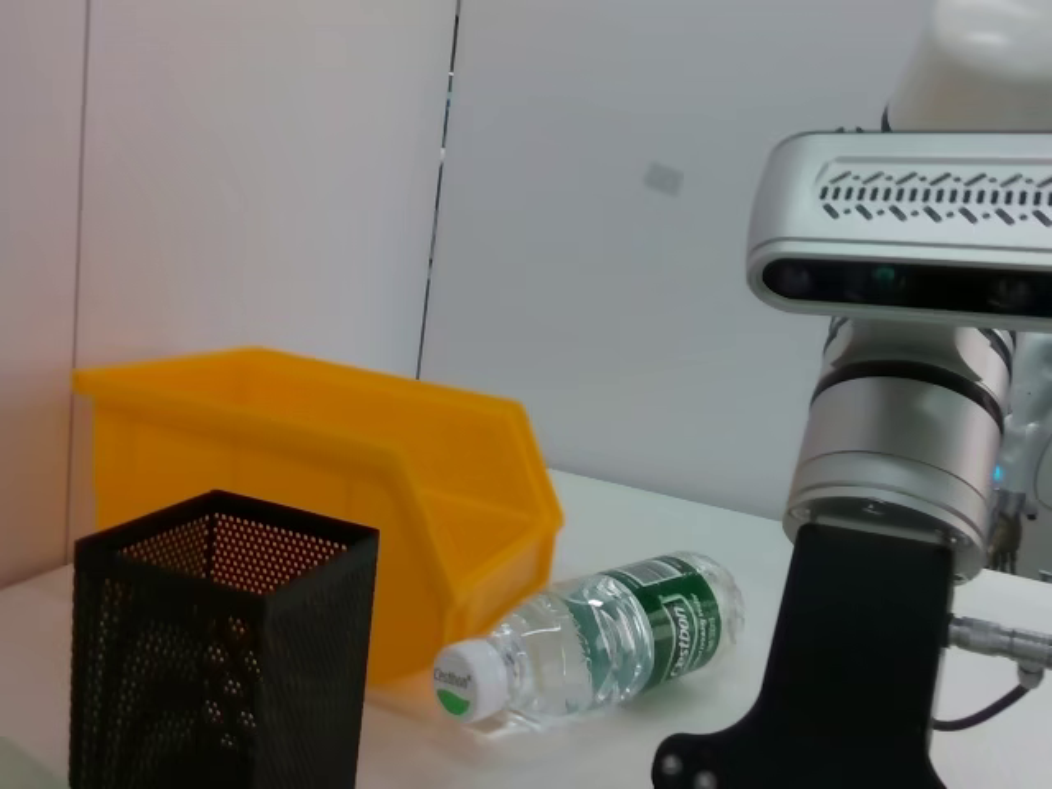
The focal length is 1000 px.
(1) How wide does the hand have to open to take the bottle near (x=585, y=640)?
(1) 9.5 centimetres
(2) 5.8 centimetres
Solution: 2
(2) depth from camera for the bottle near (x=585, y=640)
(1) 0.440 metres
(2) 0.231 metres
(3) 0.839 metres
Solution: 1
